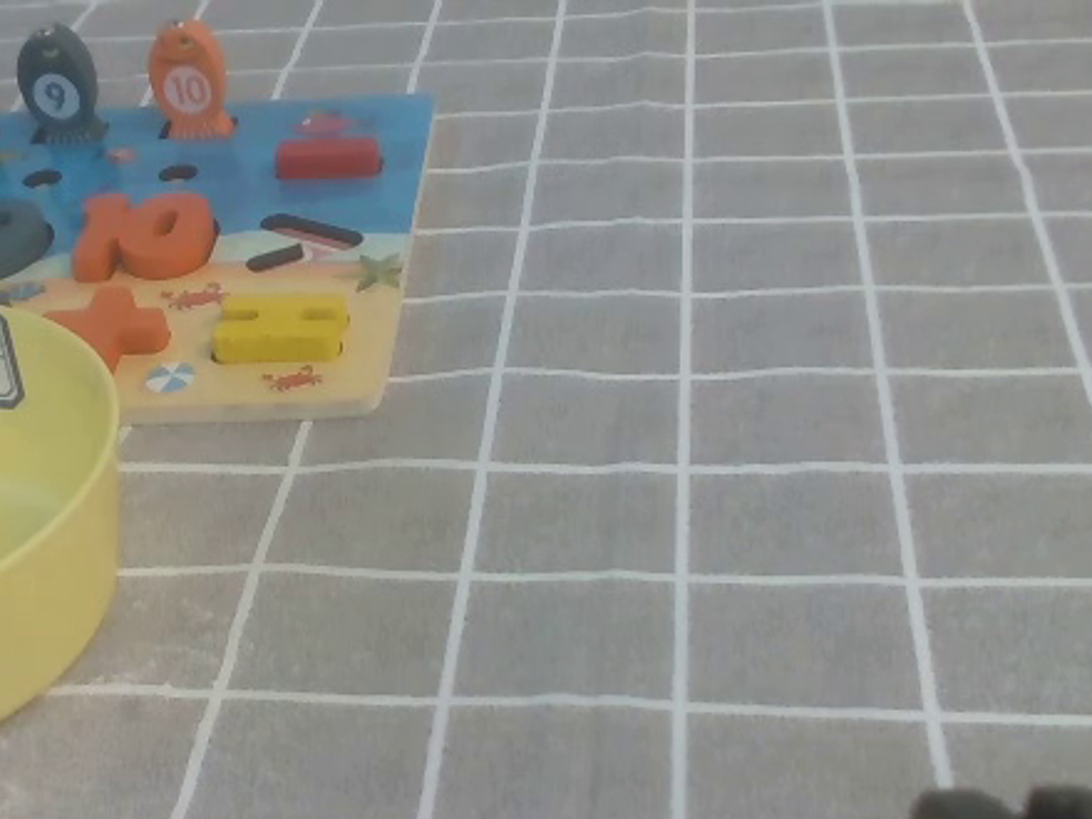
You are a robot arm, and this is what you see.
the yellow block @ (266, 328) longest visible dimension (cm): 3.5
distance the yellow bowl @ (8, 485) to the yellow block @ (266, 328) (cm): 8.1
